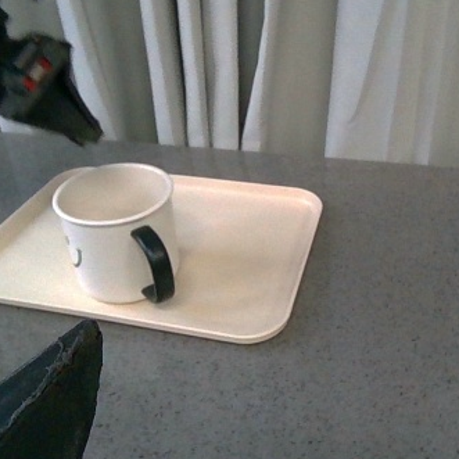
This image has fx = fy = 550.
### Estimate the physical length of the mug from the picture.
The estimate for the length of the mug is 12.0 cm.

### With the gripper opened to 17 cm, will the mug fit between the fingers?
Yes.

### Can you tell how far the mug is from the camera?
Along the camera's viewing axis, the mug is 44.6 cm out.

